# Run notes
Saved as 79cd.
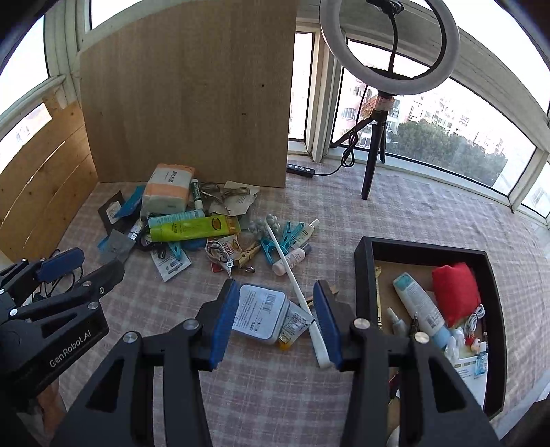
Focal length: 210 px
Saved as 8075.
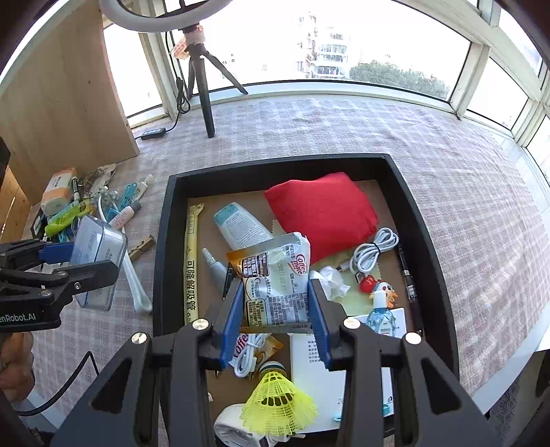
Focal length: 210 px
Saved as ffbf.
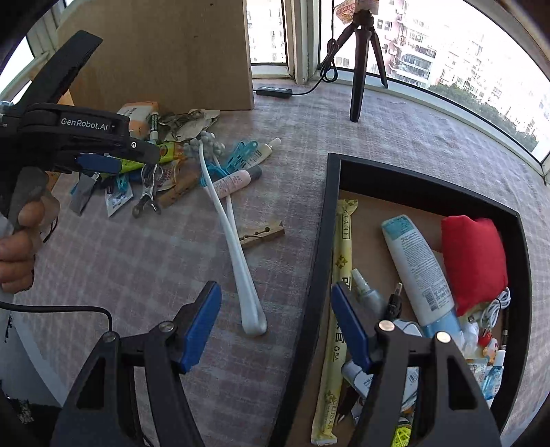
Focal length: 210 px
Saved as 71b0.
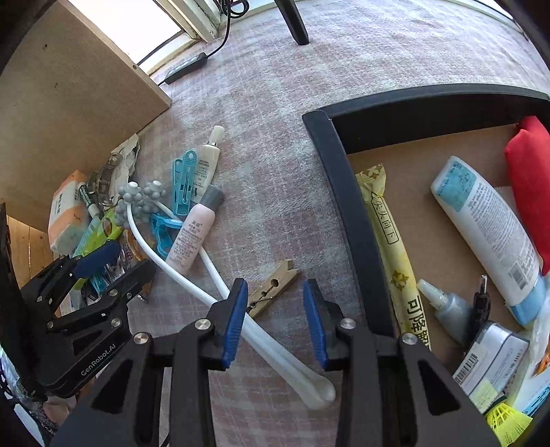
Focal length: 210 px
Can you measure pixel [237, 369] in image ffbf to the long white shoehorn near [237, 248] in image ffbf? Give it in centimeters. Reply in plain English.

11 centimeters

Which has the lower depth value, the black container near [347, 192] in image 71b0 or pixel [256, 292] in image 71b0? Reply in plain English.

The black container near [347, 192] in image 71b0 is the nearer one.

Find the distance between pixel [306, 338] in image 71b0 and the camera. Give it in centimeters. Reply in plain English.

Looks like 13 centimeters.

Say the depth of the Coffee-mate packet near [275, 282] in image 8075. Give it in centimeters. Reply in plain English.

It's about 11 centimeters away.

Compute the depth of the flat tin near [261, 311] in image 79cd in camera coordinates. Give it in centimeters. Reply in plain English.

24 centimeters.

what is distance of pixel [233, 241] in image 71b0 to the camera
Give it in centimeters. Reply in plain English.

Approximately 15 centimeters.

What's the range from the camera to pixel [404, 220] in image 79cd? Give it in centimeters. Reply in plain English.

38 centimeters or so.

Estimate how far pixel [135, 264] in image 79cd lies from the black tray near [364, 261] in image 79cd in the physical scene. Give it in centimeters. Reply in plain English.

They're about 37 centimeters apart.

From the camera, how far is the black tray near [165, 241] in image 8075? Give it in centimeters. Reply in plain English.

I'd say 21 centimeters.

